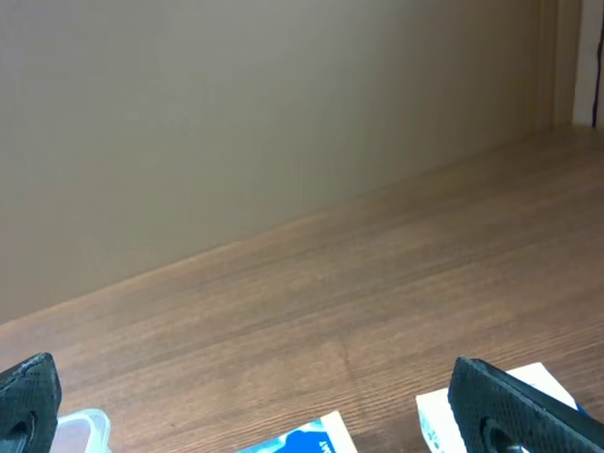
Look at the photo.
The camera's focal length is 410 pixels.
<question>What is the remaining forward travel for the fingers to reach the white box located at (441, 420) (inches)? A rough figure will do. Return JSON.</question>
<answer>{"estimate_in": 4}</answer>
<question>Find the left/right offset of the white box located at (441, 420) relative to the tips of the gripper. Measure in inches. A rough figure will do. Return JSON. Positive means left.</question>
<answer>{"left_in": -4}</answer>
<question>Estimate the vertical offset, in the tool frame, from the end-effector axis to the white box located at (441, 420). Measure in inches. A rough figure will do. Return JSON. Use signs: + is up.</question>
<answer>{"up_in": -5}</answer>
